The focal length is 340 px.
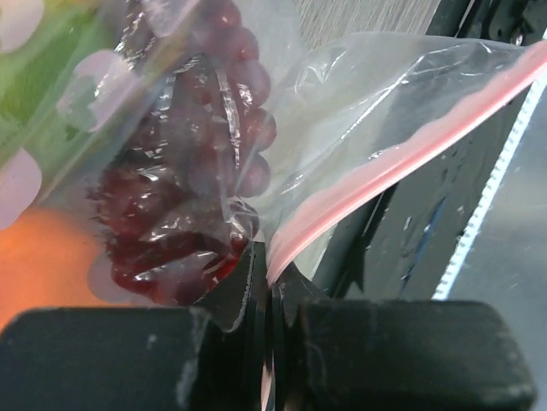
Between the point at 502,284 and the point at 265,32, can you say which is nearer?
the point at 265,32

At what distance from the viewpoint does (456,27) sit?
30.7 cm

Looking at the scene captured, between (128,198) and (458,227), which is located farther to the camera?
(458,227)

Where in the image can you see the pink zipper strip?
(414,154)

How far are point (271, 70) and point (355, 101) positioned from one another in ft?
0.22

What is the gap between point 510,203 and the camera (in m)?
0.37

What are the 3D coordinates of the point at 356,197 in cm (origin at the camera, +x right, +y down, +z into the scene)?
(2.6, -0.3, 10.4)

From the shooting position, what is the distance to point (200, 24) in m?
0.20

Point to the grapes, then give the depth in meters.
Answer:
(196, 198), 0.178 meters

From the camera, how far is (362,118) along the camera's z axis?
0.826 feet

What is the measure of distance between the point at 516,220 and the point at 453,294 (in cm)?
11.6

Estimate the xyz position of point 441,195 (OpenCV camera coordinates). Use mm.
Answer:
(162, -10, 327)

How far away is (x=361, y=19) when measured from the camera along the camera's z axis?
25.9 cm

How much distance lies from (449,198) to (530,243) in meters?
0.17

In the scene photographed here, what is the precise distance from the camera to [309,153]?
0.24 meters

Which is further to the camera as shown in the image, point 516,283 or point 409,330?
point 516,283

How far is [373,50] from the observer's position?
0.26 metres

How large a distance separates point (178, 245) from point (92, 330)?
0.14m
